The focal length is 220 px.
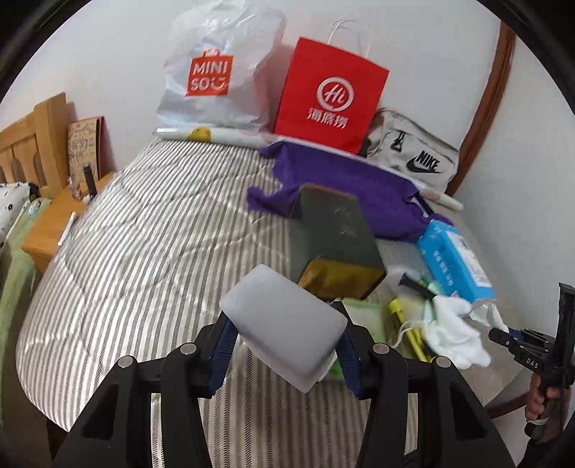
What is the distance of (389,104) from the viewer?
1.675ft

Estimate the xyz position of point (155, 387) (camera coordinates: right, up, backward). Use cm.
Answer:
(-4.8, -5.1, -6.0)

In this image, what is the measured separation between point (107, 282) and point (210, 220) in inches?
5.67

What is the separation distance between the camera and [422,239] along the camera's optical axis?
0.327 m

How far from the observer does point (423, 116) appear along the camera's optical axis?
0.525 meters

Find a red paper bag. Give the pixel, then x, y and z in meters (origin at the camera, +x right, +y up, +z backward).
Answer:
[331, 97], at (0.107, 0.347, -0.409)

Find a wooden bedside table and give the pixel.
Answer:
(54,230)

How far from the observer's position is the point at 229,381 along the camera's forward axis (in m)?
0.147

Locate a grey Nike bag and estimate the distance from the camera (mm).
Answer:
[413, 158], 488 mm

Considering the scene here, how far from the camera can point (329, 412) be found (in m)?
0.145

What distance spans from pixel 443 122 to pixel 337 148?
1.553 ft

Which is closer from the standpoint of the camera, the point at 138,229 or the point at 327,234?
the point at 327,234

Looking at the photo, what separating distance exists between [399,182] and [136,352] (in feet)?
1.890

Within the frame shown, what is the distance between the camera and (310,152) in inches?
16.51

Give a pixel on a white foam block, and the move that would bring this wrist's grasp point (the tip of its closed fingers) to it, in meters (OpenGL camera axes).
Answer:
(284, 326), offset (0.000, 0.002, 0.040)

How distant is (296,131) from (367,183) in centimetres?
20.8

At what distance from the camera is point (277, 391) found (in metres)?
0.151

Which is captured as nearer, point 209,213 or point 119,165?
point 209,213

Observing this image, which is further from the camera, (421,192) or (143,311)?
(421,192)

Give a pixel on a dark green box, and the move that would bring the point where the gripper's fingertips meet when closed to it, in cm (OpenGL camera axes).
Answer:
(334,238), offset (4.5, 4.5, -6.2)

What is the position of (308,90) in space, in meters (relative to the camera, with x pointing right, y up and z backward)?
(0.055, 0.355, -0.399)

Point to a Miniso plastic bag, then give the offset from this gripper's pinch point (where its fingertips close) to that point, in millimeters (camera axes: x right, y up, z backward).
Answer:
(216, 79), offset (-130, 360, -185)

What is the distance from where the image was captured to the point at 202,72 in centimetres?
30.3
